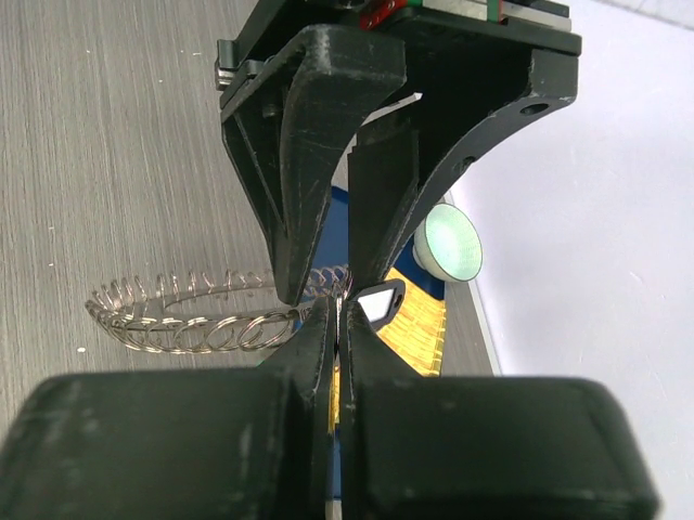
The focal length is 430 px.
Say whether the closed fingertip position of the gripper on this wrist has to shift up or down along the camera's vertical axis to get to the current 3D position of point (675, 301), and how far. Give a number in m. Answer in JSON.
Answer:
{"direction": "down", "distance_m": 0.029}

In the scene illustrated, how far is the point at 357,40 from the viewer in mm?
89

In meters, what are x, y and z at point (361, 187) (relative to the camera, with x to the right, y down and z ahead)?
(0.006, -0.031, 0.184)

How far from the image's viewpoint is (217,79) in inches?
6.13

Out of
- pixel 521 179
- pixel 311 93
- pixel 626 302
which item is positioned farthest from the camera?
pixel 521 179

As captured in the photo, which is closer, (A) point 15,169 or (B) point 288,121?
(B) point 288,121

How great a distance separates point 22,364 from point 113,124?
0.248 m

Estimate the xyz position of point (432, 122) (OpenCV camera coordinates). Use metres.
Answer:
(0.028, -0.046, 0.142)

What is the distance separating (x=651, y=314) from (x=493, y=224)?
0.243 m

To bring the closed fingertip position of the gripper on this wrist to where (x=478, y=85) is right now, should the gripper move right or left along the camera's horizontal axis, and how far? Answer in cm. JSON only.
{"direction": "right", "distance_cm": 4.1}

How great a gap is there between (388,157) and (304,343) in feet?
0.303

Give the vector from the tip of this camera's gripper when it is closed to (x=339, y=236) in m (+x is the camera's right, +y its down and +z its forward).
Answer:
(-0.008, -0.048, 0.401)

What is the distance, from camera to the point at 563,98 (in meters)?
0.116

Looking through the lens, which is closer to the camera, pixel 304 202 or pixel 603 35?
pixel 304 202

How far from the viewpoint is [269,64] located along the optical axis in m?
0.110

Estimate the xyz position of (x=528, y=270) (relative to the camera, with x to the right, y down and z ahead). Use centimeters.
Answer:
(26.1, 1.5, 61.5)

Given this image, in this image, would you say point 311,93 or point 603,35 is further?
point 603,35

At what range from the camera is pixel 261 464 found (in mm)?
33

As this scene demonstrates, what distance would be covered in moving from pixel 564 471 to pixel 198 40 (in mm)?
607

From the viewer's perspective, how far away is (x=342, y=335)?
0.106 m

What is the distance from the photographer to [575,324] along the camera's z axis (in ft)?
1.847

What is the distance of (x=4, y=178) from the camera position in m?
0.374

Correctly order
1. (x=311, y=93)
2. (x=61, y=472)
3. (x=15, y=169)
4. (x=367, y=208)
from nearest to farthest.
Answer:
(x=61, y=472) < (x=311, y=93) < (x=367, y=208) < (x=15, y=169)

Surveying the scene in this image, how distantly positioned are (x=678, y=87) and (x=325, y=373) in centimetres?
56.1

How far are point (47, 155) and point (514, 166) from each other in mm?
576

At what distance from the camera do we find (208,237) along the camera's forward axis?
1.502 feet

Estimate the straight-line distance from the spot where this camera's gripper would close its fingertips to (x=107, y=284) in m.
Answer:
0.329
